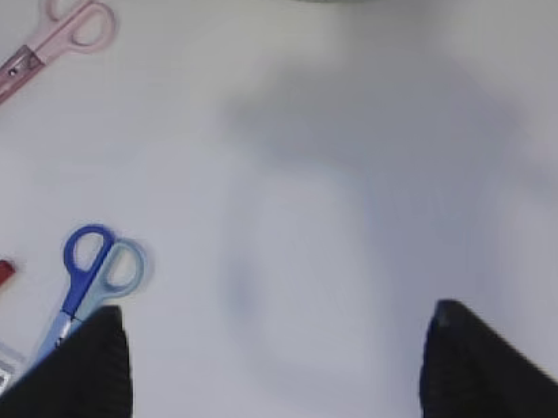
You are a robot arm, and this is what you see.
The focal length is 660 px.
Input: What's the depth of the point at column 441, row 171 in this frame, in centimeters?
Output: I'd say 40.1 cm.
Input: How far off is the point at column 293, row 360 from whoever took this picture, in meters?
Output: Its depth is about 0.399 m.
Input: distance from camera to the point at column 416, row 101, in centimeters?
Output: The depth is 40.6 cm.
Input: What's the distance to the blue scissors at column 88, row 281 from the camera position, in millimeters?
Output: The depth is 409 mm.
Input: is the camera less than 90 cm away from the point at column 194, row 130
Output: Yes.
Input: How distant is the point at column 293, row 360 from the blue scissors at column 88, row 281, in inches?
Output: Approximately 5.2 in.
